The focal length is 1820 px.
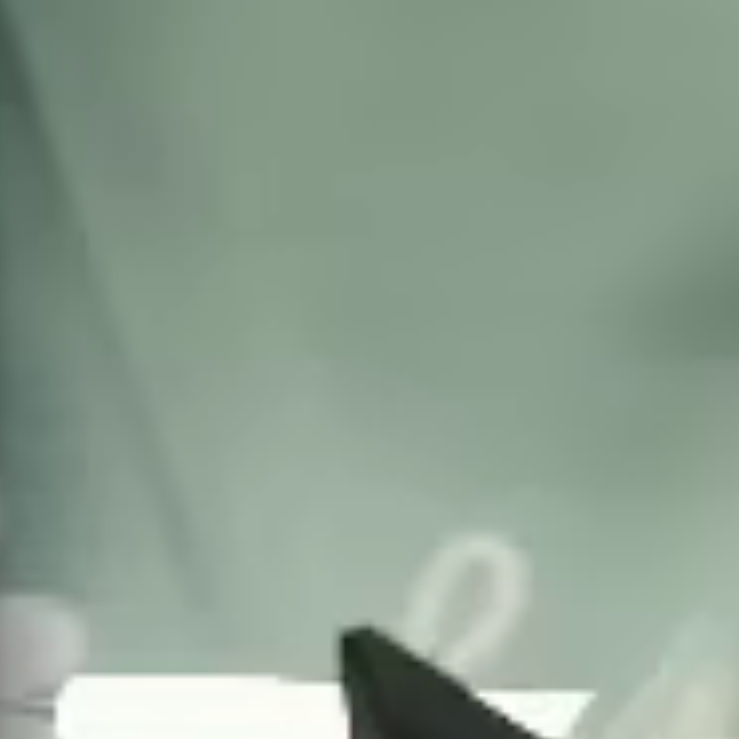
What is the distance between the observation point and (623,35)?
6.62 inches

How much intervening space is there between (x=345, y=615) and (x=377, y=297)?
0.042 m

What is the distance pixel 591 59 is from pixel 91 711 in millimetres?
121

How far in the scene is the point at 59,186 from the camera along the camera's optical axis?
209 millimetres

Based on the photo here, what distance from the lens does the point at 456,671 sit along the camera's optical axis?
21.0 cm

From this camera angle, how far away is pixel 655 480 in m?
0.186

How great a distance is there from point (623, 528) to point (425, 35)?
0.054 metres

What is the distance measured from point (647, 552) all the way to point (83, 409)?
72 mm

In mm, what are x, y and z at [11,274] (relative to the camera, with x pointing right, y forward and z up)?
(-43, 219, 12)

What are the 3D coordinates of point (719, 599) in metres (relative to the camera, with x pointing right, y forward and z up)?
(0.034, 0.188, -0.023)

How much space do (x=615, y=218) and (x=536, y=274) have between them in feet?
0.035

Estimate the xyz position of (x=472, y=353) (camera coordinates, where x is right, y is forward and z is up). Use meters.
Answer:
(0.010, 0.190, 0.002)

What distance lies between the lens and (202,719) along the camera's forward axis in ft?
0.772

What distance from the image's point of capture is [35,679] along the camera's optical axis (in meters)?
0.250

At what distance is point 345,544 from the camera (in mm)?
211

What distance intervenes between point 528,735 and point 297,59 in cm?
7.0

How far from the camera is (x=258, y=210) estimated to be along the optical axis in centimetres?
19.7

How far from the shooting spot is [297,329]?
20.1cm
